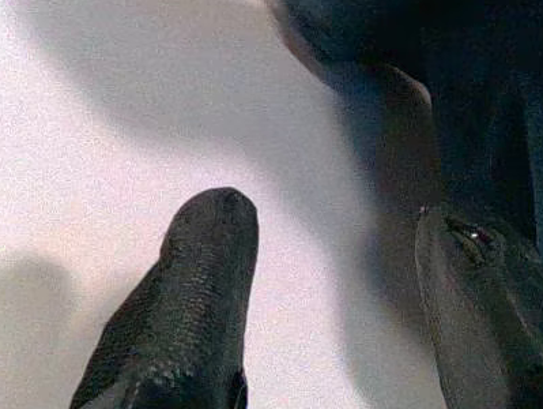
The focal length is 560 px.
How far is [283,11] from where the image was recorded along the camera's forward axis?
268 millimetres

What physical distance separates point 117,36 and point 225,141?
2.47 inches

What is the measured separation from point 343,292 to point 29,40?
0.141 metres

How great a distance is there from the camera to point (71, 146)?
0.175 meters

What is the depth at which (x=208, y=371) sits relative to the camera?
6.4 cm

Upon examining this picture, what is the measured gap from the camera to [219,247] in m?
0.079

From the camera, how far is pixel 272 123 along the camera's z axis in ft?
0.712

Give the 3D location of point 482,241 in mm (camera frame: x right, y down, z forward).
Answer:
(30, 5, 78)

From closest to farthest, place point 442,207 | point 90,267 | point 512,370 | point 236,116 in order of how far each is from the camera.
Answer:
point 512,370
point 442,207
point 90,267
point 236,116

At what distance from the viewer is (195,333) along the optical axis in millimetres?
64

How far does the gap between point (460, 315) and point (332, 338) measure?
9.2cm

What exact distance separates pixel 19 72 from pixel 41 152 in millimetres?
36

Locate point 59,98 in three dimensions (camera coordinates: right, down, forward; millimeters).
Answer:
(-71, -35, 185)

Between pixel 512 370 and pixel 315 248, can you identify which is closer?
pixel 512 370

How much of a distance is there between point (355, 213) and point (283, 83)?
6.8 centimetres

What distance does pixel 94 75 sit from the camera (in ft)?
0.651

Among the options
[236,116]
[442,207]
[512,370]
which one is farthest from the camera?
[236,116]

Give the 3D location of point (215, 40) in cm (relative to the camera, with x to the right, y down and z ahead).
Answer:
(-2.4, -7.1, 23.6)

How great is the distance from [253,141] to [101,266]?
0.257 ft

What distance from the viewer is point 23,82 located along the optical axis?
184 millimetres

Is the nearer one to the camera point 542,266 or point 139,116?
point 542,266

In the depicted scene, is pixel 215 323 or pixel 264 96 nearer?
pixel 215 323

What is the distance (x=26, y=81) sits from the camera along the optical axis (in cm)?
18.5
